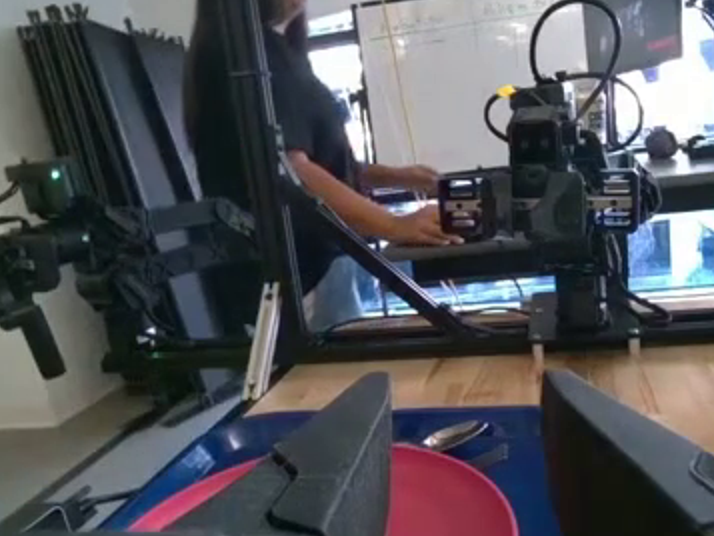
From where the picture was taken, the point at (345, 301) is about 0.94 meters away.
The point at (55, 99) sits 3.14 meters from the camera.
The point at (631, 63) is at a depth of 1.22 meters.
